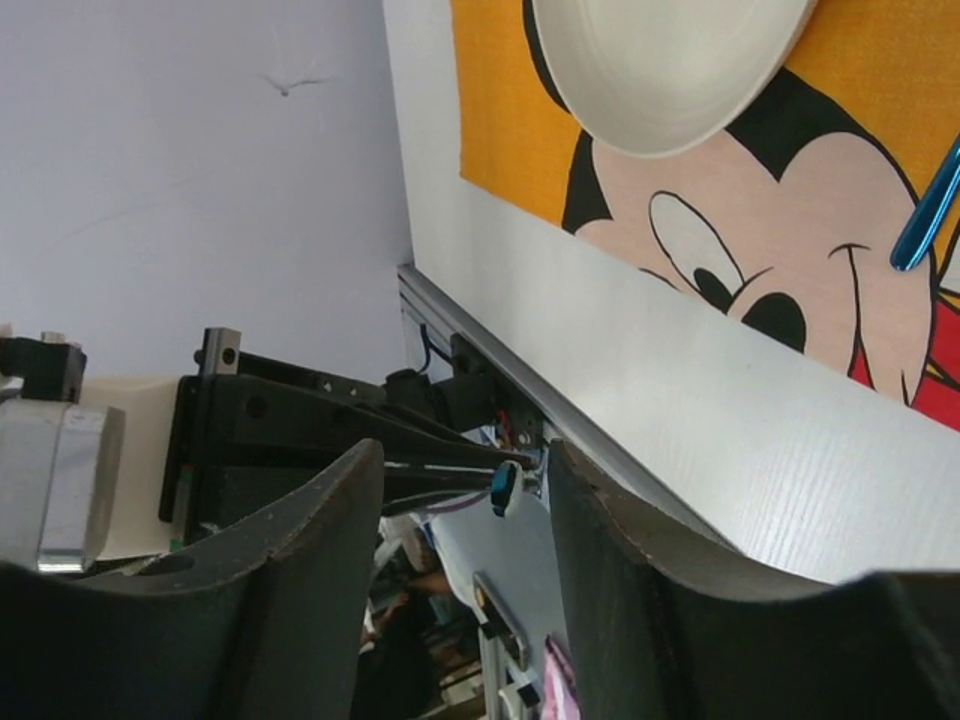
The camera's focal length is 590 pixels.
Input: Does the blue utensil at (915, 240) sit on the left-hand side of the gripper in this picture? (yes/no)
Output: no
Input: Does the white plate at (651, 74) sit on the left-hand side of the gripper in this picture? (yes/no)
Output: no
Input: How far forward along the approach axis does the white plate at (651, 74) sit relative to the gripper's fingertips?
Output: 24.1 cm
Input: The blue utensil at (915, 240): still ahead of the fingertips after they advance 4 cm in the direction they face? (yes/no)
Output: yes
